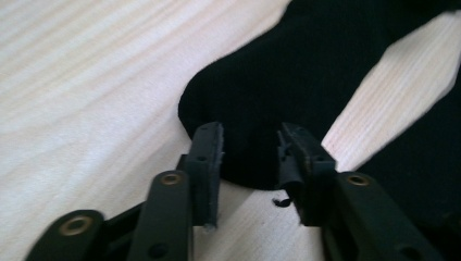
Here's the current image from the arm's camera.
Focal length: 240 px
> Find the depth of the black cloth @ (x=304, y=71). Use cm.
14.2 centimetres
